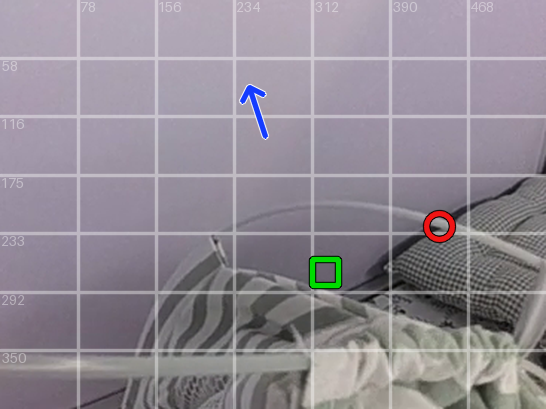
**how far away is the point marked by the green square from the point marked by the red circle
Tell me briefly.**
About 6.2 inches, straight-line.

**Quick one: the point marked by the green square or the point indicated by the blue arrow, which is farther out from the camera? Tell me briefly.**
Looks like the point marked by the green square.

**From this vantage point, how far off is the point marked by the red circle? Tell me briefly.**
It's 23.8 inches away.

